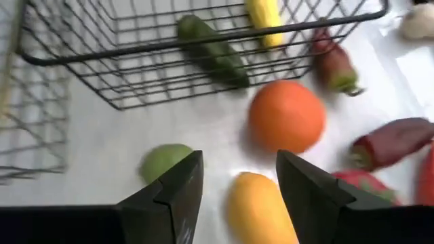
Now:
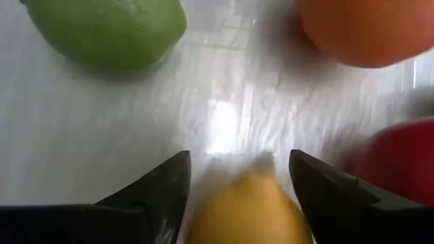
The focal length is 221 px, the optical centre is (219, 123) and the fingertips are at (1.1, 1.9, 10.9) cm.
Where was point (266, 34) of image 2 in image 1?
[234, 140]
